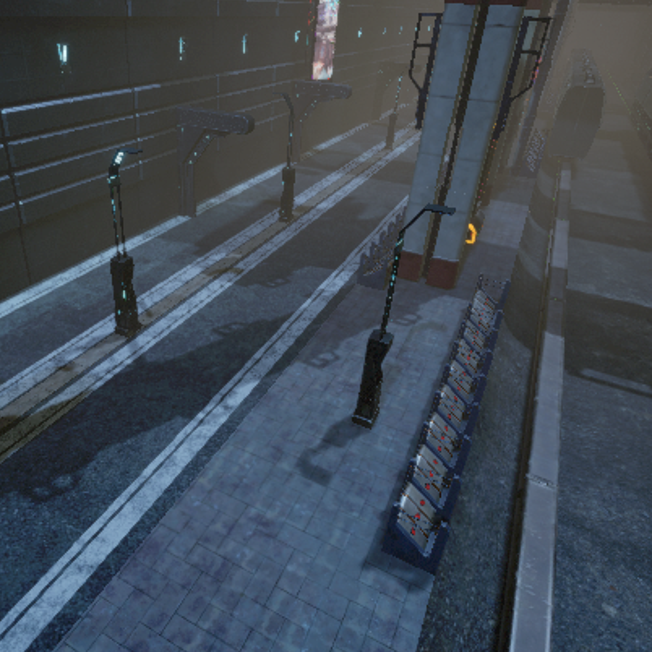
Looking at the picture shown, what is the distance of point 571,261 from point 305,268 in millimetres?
13554

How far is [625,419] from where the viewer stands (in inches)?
650

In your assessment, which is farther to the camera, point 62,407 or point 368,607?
point 62,407

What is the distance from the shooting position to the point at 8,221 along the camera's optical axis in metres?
15.1

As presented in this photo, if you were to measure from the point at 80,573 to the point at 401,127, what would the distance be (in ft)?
145

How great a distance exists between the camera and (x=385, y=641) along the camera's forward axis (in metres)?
8.92

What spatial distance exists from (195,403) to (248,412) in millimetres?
1409

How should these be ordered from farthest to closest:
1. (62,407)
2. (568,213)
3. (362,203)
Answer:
1. (568,213)
2. (362,203)
3. (62,407)

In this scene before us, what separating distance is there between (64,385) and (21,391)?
1.04 m

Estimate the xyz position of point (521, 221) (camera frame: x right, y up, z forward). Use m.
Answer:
(9.46, 5.27, 27.21)

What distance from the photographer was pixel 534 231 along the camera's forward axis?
28357 mm

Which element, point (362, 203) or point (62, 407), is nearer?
point (62, 407)

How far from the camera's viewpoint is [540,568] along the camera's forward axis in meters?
11.0

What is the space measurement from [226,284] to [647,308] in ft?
55.2

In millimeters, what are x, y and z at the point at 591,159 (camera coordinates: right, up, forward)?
(21012, 13586, 44896)

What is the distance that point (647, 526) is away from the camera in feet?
43.4

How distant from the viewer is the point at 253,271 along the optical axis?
19633mm

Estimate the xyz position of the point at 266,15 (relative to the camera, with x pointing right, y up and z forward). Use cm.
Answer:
(-316, 1618, 2604)

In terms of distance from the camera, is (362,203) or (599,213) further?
(599,213)

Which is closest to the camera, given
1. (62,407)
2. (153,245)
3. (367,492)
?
(367,492)

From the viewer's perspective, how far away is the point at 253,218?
80.0 ft

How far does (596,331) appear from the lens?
20709 millimetres

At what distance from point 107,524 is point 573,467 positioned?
11458 mm
